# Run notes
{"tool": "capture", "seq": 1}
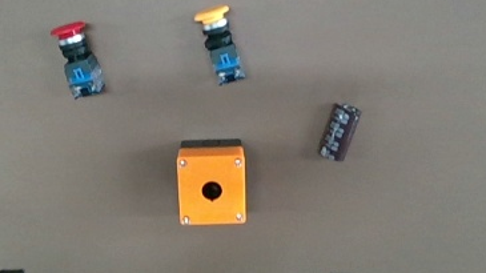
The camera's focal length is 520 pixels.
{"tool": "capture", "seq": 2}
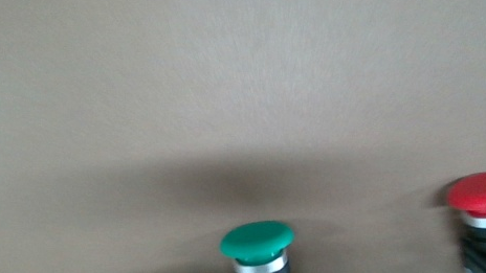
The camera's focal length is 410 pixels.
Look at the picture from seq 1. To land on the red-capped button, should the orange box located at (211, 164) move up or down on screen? up
